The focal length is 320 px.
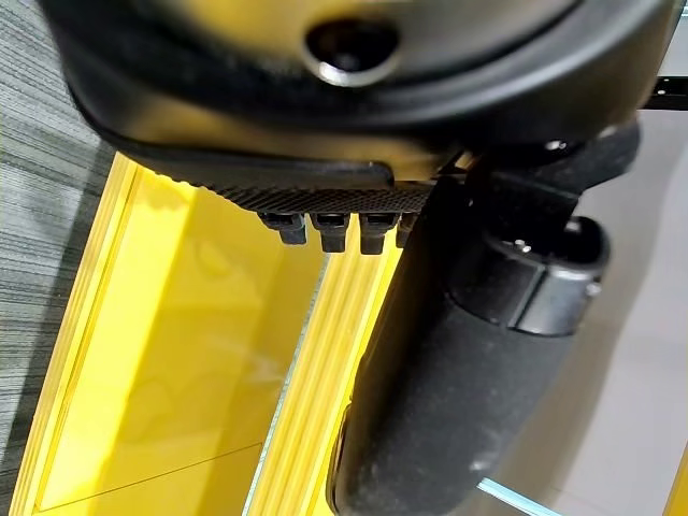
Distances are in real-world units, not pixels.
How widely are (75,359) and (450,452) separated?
1.737 ft

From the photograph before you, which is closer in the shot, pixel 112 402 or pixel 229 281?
pixel 112 402

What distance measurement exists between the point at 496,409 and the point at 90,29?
0.308ft

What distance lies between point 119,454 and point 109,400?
0.317 ft

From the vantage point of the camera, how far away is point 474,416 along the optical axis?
0.241 feet

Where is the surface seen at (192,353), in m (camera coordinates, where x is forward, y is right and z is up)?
(0.564, -0.287, -0.142)

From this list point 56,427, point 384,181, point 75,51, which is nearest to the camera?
point 75,51

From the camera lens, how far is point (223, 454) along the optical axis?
66.8 centimetres

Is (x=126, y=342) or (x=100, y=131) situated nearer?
(x=100, y=131)

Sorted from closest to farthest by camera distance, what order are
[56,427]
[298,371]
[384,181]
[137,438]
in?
1. [384,181]
2. [298,371]
3. [56,427]
4. [137,438]

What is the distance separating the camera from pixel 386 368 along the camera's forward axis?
0.265 feet

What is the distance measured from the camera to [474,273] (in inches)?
2.45

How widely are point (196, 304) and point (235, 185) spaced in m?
0.547

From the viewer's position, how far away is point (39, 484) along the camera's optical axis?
0.412 metres

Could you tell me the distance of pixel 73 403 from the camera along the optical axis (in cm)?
43.1

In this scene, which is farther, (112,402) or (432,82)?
(112,402)

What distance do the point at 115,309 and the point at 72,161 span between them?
26.5cm

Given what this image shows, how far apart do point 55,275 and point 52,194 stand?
0.131m

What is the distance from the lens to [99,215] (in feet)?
1.563

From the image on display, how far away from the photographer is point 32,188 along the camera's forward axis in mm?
484

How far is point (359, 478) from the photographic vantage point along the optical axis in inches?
3.49

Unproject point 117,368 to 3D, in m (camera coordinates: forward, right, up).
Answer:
(0.468, -0.346, -0.140)

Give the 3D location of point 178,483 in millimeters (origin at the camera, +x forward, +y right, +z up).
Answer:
(589, -326, -384)
